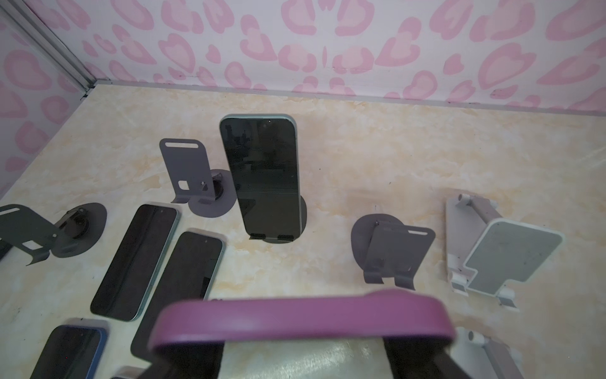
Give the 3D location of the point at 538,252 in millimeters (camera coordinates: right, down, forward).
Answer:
(240, 59, 214)

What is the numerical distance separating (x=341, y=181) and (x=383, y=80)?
8.85 inches

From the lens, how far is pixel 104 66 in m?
0.503

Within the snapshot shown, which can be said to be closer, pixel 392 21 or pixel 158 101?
pixel 392 21

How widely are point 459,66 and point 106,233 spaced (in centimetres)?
64.1

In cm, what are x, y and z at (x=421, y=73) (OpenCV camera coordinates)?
(22.3, -20.2, 39.2)

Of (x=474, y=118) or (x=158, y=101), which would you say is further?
(x=158, y=101)

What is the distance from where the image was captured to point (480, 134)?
14.44 inches

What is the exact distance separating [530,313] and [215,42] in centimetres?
62.0

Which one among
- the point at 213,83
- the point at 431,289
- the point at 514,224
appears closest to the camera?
the point at 514,224

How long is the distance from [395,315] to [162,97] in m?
0.571

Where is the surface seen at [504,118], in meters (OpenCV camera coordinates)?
(0.364, -0.121, 0.379)

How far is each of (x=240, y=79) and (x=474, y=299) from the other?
1.777ft

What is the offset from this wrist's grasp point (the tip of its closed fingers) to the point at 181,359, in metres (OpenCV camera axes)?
(-0.031, -0.008, -0.037)

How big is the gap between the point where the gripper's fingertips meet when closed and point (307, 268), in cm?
20.0

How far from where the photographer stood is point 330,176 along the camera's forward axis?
349 millimetres

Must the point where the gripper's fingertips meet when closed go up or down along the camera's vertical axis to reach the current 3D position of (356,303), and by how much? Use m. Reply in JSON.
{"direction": "up", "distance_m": 0.024}

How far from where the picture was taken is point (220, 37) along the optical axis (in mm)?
401

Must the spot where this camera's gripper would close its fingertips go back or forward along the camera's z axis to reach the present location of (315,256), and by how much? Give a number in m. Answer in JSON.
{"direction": "forward", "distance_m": 0.200}

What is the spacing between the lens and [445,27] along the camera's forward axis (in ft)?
1.079

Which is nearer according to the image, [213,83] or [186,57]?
[186,57]

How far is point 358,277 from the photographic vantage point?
0.915ft

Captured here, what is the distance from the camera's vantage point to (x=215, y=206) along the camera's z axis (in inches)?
13.35

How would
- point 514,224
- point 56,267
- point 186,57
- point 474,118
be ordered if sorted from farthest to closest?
point 186,57
point 474,118
point 56,267
point 514,224

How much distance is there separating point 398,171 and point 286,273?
0.754 ft

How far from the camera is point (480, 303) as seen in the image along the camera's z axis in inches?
10.22

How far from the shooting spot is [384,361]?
0.074m
